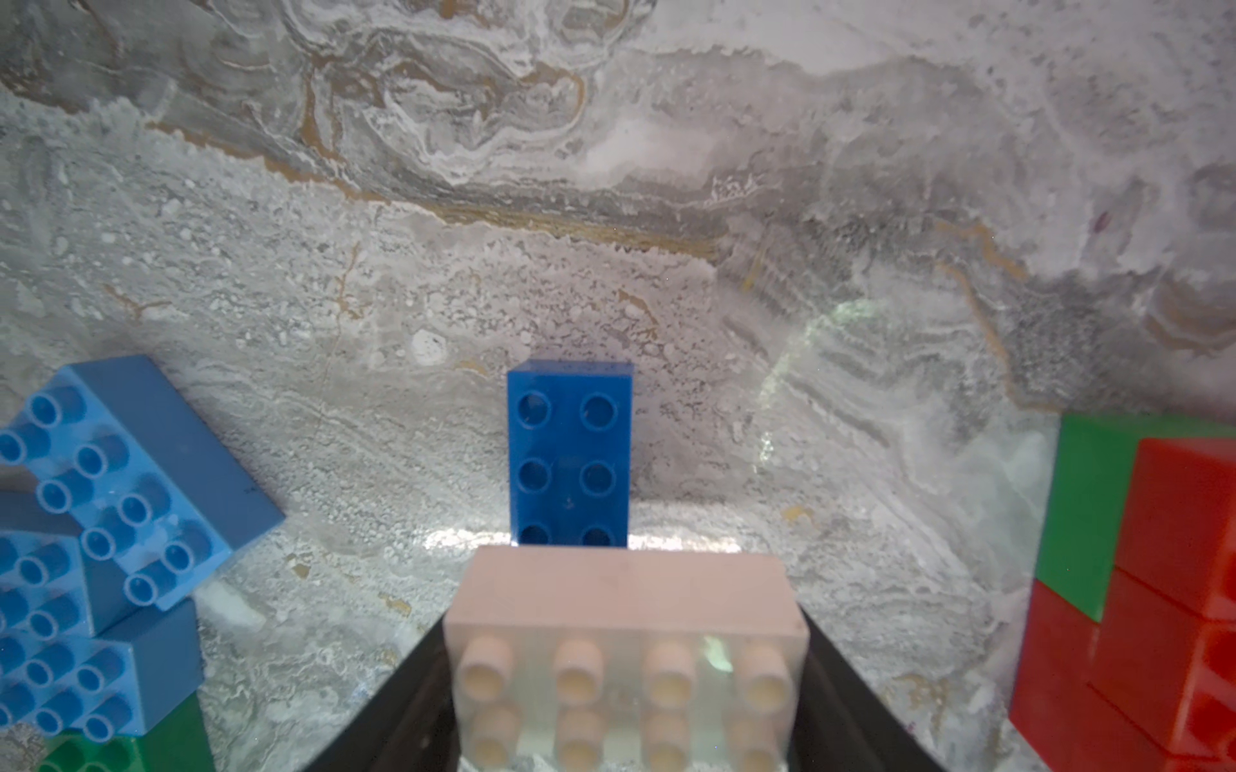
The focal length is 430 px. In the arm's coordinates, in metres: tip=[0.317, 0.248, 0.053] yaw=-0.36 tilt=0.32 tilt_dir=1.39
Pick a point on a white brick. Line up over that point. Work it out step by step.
White brick: pixel (626, 596)
Where the gripper would land: (621, 625)
Gap right in the image: about 0.002 m
Gap up in the image: about 0.018 m
Image right, in the arm's axes = (cos(yaw), sin(yaw)) = (cos(-0.36), sin(-0.36)) = (0.936, -0.352)
Image up, in the arm's axes = (-sin(yaw), cos(yaw)) = (0.352, 0.936)
Move = gap right * image right + gap up * image up = 0.002 * (0.936, -0.352) + 0.018 * (0.352, 0.936) = (0.008, 0.016) m
Target = tip + move = (0.317, 0.248) + (0.008, 0.016) = (0.325, 0.264) m
Distance to move = sqrt(0.008^2 + 0.016^2) = 0.018 m
Lined up before moving (within 0.02 m)? 0.018 < 0.02, so yes
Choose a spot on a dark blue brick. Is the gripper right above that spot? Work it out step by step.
Dark blue brick: pixel (570, 453)
Where the gripper would land: (621, 625)
Gap right in the image: about -0.014 m
Gap up in the image: about 0.030 m
Image right, in the arm's axes = (cos(yaw), sin(yaw)) = (cos(-0.36), sin(-0.36)) = (0.936, -0.352)
Image up, in the arm's axes = (-sin(yaw), cos(yaw)) = (0.352, 0.936)
Move = gap right * image right + gap up * image up = -0.014 * (0.936, -0.352) + 0.030 * (0.352, 0.936) = (-0.003, 0.033) m
Target = tip + move = (0.317, 0.248) + (-0.003, 0.033) = (0.314, 0.281) m
Distance to move = sqrt((-0.003)^2 + 0.033^2) = 0.033 m
Lined up (within 0.02 m)? 0.033 >= 0.02, so no
